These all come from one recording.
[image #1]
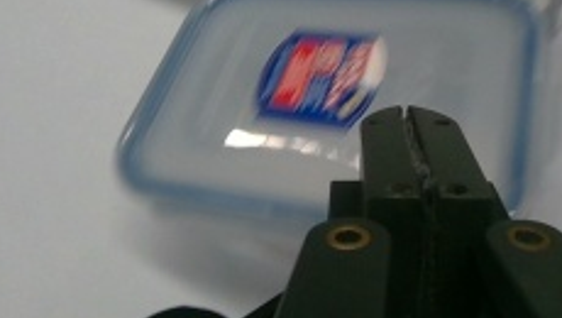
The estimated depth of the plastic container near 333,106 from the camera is 157mm.
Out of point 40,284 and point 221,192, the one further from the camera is point 40,284.
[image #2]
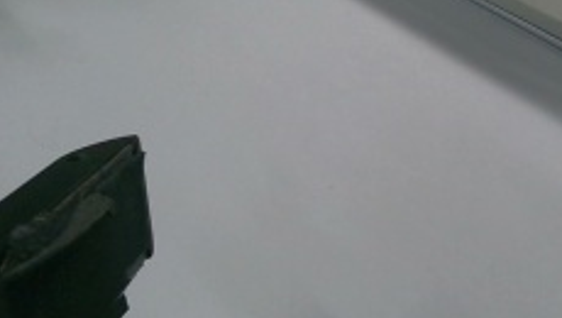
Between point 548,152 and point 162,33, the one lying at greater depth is point 162,33.
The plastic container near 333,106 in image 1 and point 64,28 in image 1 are 208mm apart.
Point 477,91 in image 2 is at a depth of 247mm.
